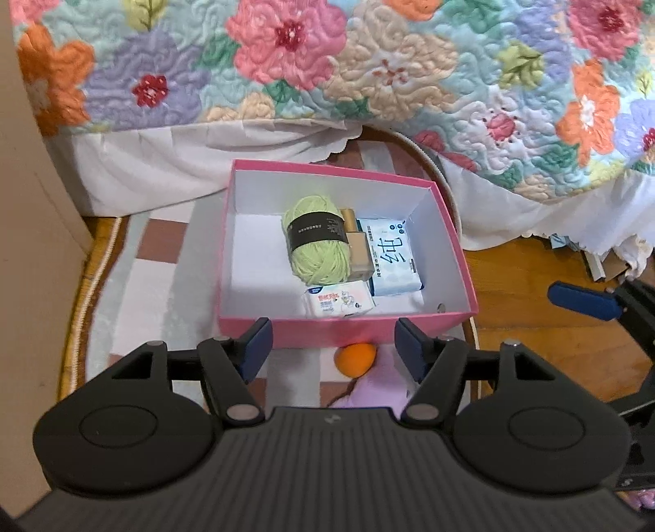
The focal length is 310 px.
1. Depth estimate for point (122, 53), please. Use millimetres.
Approximately 224 millimeters.
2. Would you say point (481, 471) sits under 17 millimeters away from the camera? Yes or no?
No.
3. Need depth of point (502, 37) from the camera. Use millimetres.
Approximately 229 millimeters.
